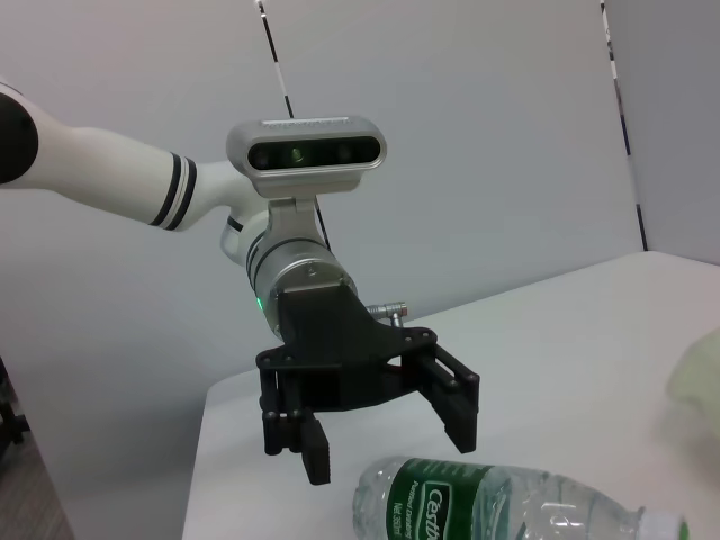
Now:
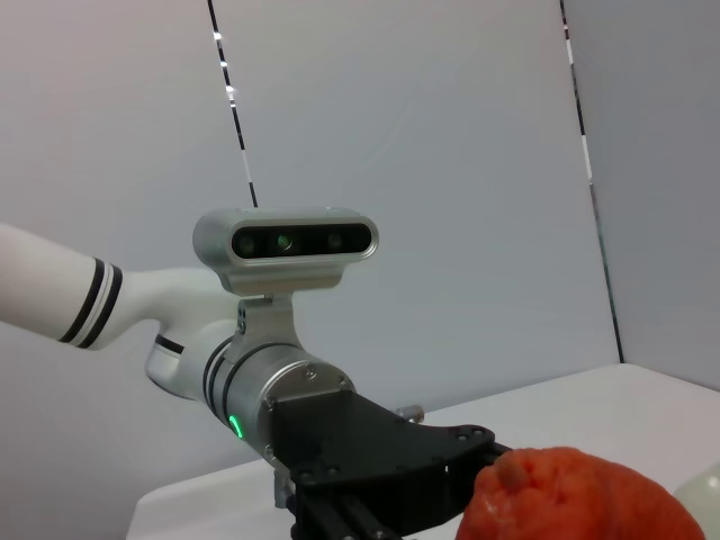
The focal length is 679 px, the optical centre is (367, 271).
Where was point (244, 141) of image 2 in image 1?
[277, 53]
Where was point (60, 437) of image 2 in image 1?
[130, 335]
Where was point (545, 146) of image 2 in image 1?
[569, 41]
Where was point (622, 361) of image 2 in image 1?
[646, 249]
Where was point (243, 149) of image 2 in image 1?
[276, 61]
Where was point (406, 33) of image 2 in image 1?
out of view
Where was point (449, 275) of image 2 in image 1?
[478, 173]
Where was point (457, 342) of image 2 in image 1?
[487, 238]
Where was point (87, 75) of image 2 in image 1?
out of view
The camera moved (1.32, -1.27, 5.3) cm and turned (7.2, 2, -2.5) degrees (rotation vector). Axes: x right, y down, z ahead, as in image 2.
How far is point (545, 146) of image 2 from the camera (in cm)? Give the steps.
Match in image 1: (569, 41)
Lens distortion: small
Corrected for the turn = (569, 41) rotated by (-7.2, -2, 2.5) degrees = (545, 142)
Disparity in y = 142 - 146 = -4 px, too small to triangulate
Estimated depth ≈ 81.3 cm
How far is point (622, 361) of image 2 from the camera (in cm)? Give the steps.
Match in image 1: (646, 249)
Lens distortion: small
Corrected for the turn = (646, 249) rotated by (-7.2, -2, 2.5) degrees = (619, 346)
Disparity in y = 346 - 361 = -15 px
Pixels from centre = 346 - 271 = 75 px
Depth = (focal length * move down - pixels from centre * move ahead) / disparity = (679 * (-1.27) - 75 * 5.3) / (-15) = (-862.33 - 397.5) / (-15) = -1259.83 / (-15) = 84.0 cm
